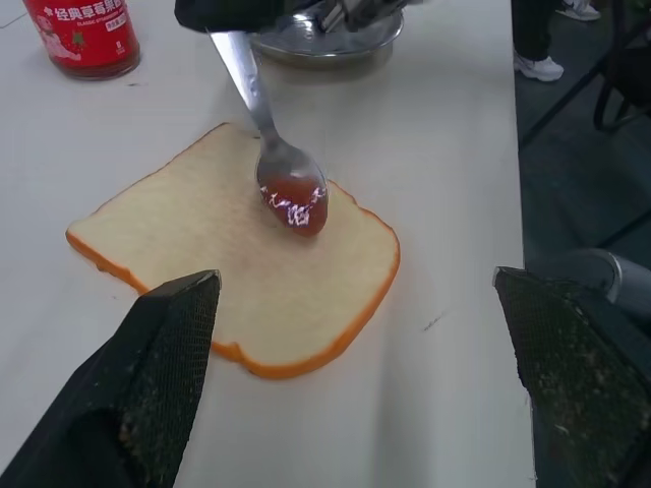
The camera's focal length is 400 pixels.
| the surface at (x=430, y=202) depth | 23.1 cm |
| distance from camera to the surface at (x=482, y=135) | 27.4 cm |
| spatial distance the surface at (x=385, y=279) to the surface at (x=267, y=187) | 6.9 cm |
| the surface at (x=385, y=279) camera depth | 18.9 cm |
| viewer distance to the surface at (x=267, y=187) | 18.2 cm |
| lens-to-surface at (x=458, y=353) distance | 17.7 cm |
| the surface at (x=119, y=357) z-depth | 6.3 cm |
